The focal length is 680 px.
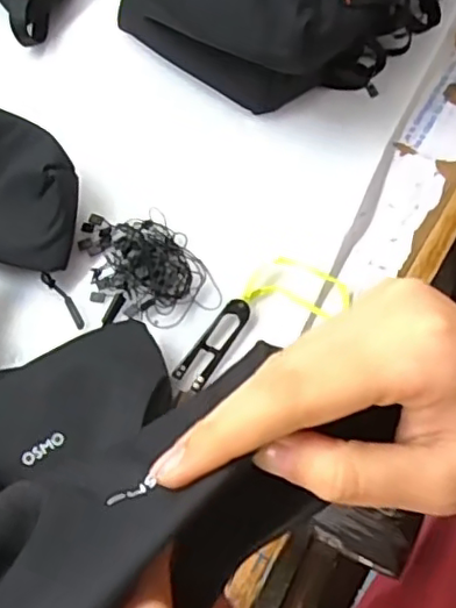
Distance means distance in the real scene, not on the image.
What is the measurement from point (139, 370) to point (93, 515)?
190 mm

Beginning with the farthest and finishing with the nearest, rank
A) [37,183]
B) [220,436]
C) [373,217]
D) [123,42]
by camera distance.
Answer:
[123,42], [373,217], [37,183], [220,436]

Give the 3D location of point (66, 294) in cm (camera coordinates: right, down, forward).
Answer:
(-11.6, -0.7, 48.2)

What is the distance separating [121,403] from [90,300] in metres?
0.097

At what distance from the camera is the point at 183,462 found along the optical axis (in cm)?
20.3

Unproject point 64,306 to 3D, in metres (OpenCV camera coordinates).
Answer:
(-0.115, 0.001, 0.473)

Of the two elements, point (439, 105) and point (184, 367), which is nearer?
point (184, 367)

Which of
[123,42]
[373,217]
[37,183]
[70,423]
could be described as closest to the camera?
[70,423]

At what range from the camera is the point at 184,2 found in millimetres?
474

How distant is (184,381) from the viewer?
17.90 inches

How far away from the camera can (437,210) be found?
512 mm

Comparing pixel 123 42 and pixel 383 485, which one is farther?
pixel 123 42

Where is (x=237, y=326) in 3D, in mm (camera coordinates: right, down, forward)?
(7, 15, 469)

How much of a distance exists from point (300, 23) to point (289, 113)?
10.0 centimetres

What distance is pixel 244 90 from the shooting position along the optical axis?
1.675 ft

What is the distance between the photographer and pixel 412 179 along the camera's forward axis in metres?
0.525

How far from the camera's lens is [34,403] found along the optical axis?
0.416m

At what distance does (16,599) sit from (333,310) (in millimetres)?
312

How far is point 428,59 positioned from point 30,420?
1.380 feet

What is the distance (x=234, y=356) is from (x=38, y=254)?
153 mm

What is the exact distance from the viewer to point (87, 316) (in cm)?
47.4

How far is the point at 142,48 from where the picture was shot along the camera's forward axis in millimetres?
551
